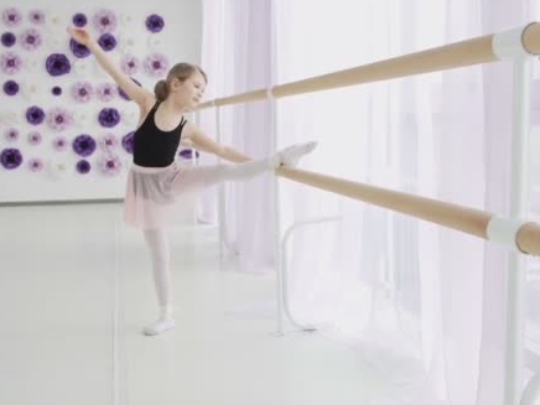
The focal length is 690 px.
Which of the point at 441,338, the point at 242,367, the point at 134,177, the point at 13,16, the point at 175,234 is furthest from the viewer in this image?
the point at 13,16

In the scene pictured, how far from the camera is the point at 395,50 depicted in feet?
6.29

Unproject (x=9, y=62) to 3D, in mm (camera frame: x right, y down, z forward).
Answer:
(-2123, -1140, 5618)

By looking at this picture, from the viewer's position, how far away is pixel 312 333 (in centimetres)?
226

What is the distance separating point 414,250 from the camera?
2.02 m

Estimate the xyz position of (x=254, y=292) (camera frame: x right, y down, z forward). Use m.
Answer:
(-0.06, 0.37, 2.85)

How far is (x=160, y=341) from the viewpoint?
225 cm

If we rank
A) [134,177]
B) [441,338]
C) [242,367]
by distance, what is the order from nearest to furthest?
1. [441,338]
2. [242,367]
3. [134,177]

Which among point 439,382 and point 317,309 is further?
point 317,309

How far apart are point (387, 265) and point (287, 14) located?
121 centimetres

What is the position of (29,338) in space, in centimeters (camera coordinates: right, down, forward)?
(-80, 45, 230)

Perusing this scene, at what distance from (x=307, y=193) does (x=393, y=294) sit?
0.68 metres

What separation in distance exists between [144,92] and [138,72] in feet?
11.6

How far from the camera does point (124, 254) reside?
12.0ft

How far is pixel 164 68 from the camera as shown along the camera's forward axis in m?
5.86

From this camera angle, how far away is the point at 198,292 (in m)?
2.88

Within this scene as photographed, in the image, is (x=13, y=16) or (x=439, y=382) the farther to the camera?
(x=13, y=16)

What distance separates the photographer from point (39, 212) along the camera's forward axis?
5.33 m

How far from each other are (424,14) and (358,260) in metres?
0.86

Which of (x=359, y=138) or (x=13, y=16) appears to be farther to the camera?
(x=13, y=16)

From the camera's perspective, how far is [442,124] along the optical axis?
1.53 meters

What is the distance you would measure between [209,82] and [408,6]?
3.12 meters

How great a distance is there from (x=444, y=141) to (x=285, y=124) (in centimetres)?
127
